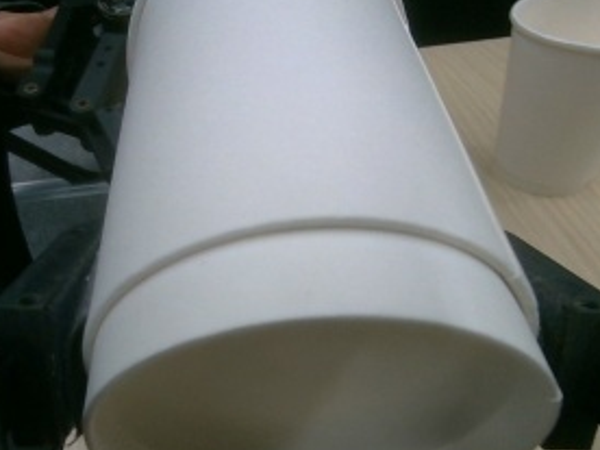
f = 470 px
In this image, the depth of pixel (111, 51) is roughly 177 millimetres.
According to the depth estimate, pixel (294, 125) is 65 millimetres from the camera.
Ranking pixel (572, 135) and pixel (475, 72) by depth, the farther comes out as pixel (475, 72).
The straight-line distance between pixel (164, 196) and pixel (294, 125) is 20 millimetres.
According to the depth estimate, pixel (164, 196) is 63 millimetres from the camera.
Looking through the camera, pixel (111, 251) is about 65 millimetres away.
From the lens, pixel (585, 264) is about 294 millimetres away.
